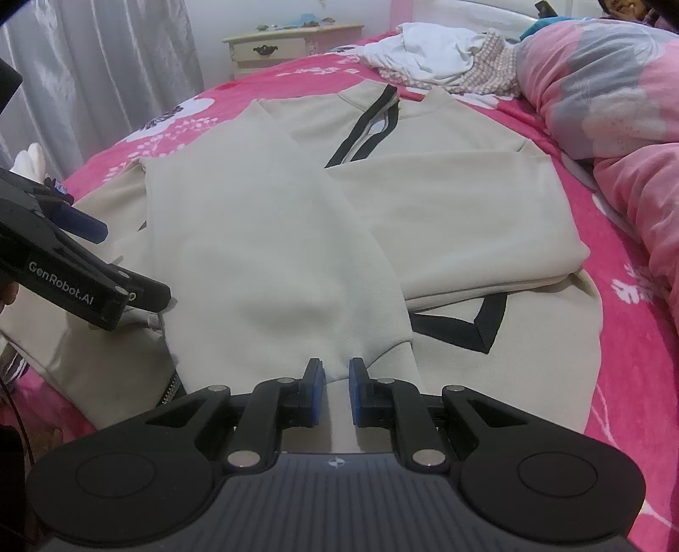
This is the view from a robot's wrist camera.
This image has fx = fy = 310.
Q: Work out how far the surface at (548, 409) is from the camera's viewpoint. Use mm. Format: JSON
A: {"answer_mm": 134}
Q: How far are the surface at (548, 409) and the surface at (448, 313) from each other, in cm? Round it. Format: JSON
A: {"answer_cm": 8}
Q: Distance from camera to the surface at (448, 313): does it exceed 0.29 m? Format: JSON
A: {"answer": false}
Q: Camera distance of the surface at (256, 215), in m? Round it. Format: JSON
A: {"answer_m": 0.25}
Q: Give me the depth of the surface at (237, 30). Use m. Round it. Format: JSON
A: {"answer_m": 1.17}
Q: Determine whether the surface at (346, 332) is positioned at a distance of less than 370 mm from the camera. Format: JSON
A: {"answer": true}
